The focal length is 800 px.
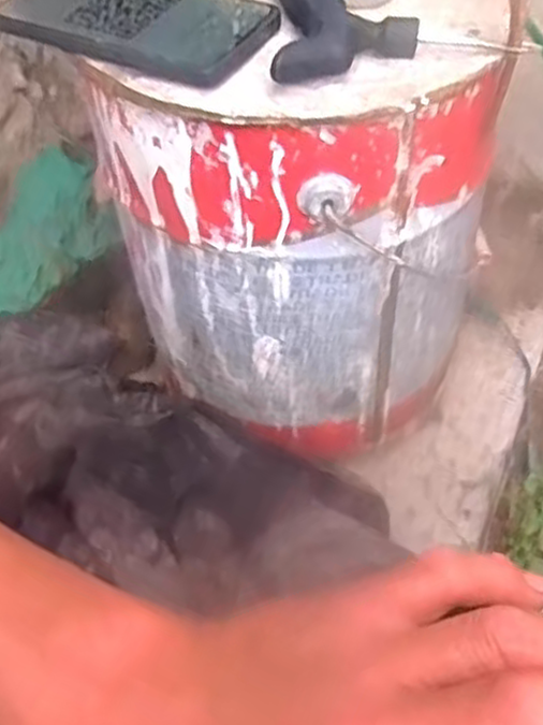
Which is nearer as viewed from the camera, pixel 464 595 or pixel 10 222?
pixel 464 595

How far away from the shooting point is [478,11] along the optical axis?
1.583 ft

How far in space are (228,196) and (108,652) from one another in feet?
0.968

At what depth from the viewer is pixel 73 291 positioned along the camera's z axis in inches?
32.85

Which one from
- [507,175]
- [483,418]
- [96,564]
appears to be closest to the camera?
[96,564]

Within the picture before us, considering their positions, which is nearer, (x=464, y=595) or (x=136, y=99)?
(x=464, y=595)

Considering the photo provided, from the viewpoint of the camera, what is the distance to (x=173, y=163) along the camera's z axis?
473 millimetres

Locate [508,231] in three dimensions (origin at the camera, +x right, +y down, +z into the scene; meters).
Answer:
(0.241, -0.133, 0.821)

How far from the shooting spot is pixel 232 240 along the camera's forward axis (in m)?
0.496

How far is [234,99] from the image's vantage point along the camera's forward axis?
17.01 inches

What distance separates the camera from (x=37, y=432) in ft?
2.357

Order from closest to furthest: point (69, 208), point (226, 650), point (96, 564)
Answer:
point (226, 650)
point (96, 564)
point (69, 208)

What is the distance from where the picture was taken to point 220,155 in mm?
450

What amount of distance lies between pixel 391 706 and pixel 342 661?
0.071 ft

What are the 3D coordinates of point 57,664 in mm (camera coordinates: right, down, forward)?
(-64, 90, 236)

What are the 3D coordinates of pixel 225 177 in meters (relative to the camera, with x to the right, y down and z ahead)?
(-0.026, -0.104, 0.461)

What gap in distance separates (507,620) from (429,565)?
0.102 feet

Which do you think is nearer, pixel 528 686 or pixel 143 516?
pixel 528 686

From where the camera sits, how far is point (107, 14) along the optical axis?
18.95 inches

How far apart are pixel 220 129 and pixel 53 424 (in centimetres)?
35.5

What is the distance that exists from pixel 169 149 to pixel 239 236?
65 mm

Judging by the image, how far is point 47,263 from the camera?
2.816 ft
